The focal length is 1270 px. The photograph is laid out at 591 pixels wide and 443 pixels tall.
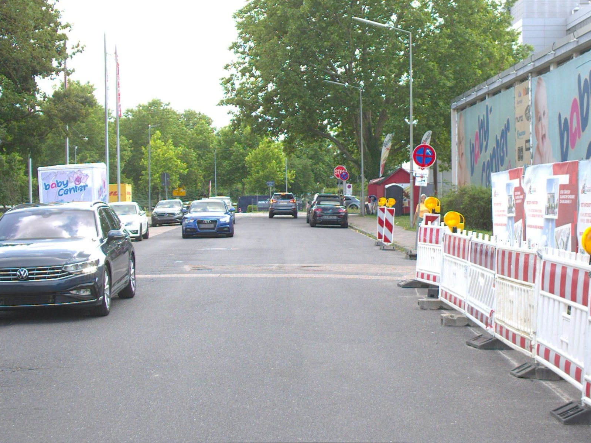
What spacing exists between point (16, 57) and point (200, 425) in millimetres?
69826

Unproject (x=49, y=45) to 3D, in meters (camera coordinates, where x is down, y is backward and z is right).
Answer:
(-8.89, -64.54, -12.51)

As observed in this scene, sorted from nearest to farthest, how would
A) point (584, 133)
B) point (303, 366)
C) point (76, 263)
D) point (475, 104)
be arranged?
point (303, 366), point (76, 263), point (584, 133), point (475, 104)

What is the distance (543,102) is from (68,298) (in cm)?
4176

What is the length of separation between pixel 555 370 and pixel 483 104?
6405 centimetres

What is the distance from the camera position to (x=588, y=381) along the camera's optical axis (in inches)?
362

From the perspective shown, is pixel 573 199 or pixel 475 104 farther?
pixel 475 104

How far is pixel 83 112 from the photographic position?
73.4 m

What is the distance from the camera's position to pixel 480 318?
15.0 metres

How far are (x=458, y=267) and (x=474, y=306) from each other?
1507mm

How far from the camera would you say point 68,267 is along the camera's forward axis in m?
15.7

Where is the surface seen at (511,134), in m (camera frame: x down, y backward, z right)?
(-4.27, -62.71, 10.73)

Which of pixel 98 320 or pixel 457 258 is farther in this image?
pixel 457 258

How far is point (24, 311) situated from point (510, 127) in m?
49.6

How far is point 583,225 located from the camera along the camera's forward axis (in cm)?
1721

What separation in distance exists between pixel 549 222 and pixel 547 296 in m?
8.64

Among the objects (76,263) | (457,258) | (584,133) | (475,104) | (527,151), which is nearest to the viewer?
(76,263)

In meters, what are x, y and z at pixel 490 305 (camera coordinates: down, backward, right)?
(0.94, -14.24, 2.20)

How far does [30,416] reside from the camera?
355 inches

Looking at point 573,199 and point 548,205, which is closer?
point 573,199

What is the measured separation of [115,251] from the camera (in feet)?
53.7

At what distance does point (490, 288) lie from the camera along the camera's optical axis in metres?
14.4

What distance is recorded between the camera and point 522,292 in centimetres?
1215
